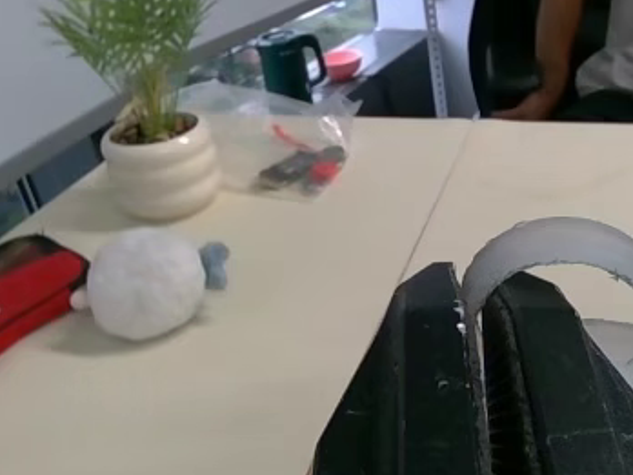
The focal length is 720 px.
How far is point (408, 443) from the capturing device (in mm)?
63

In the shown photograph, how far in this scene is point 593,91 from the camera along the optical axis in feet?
3.672

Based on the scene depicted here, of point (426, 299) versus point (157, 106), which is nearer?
point (426, 299)

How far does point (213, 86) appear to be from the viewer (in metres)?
0.755

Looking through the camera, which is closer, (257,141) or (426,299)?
(426,299)

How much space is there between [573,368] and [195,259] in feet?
1.433

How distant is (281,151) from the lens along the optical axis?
697 mm

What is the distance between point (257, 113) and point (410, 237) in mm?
234

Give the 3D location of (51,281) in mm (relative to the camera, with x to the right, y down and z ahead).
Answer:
(-189, 32, 541)

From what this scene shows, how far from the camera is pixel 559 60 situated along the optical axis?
1.149m

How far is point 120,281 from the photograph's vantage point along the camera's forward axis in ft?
1.564

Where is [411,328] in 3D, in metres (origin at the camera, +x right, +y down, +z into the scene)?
(0.010, 0.010, 0.076)

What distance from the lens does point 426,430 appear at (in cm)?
6.3

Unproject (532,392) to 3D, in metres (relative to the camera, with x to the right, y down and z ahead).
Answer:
(0.021, 0.015, 0.068)

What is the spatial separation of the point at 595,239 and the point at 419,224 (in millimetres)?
507

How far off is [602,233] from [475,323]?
0.020 m

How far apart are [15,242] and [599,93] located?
883 mm

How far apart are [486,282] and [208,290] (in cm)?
46.9

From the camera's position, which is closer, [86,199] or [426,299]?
[426,299]

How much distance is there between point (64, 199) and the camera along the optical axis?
0.678m

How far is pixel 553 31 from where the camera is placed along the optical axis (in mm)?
1134
